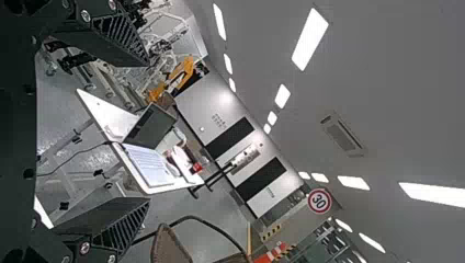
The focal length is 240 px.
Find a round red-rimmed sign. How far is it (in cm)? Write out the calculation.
Location: (320, 199)
Endpoints: (310, 192), (328, 210)
Size in the image = √((328 − 310)² + (210 − 192)²) = 25 px
True size ≈ 47.8 cm
Distance = focal length × true size ÷ size in the image = 240 × 47.8 ÷ 25 = 458.9 cm
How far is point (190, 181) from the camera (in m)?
1.682
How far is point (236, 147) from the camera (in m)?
9.448
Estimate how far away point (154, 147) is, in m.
1.385
